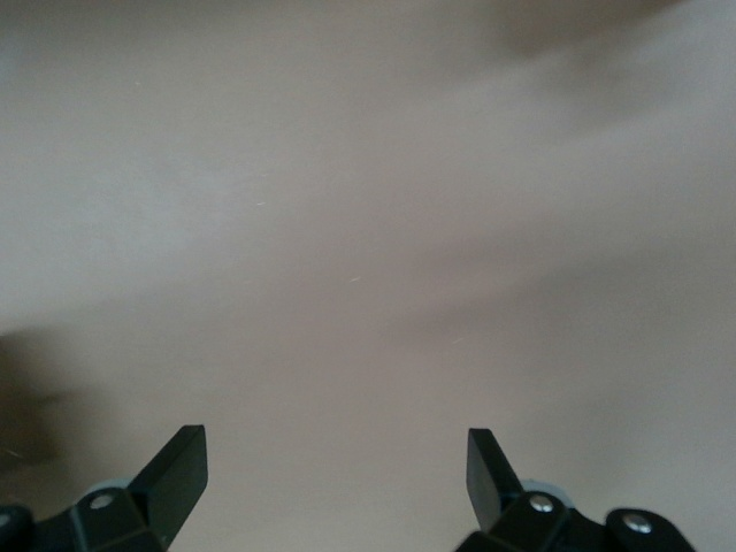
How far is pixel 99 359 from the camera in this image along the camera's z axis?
554 mm

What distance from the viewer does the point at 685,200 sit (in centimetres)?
54.1

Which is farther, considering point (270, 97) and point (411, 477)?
point (411, 477)

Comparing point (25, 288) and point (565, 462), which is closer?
point (25, 288)

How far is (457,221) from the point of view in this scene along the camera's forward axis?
1.763ft

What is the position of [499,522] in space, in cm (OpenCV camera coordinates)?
(3.0, 5.7, 10.2)

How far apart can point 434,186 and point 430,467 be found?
1.203 ft

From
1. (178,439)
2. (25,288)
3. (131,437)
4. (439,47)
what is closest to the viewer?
(178,439)

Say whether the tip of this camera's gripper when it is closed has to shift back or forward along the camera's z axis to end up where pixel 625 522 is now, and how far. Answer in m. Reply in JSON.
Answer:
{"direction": "back", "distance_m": 0.067}

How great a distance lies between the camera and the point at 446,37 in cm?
50.2

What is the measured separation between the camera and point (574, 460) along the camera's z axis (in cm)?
59.6

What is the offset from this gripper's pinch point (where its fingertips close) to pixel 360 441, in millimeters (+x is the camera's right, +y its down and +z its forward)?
(-3, 154, 418)

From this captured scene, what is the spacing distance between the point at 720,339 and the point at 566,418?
0.729 ft

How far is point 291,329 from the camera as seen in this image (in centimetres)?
55.4

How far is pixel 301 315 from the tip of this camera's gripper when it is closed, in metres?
0.395

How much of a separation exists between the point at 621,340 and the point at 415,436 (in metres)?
0.293

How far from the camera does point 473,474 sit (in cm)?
14.5

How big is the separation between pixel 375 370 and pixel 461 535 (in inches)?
10.65

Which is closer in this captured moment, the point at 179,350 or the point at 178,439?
the point at 178,439

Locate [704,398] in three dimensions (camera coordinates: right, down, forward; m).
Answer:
(0.443, 0.161, 0.586)

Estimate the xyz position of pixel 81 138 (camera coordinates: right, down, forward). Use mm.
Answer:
(-334, -161, 509)

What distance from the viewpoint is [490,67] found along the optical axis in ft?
1.669

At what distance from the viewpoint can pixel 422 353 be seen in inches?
22.22

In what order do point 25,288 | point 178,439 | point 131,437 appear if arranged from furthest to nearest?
point 131,437 > point 25,288 > point 178,439

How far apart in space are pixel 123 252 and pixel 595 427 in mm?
642

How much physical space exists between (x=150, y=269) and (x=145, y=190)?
0.095 metres

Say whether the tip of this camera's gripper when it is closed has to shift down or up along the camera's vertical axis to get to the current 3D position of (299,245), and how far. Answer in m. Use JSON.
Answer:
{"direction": "up", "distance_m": 0.099}
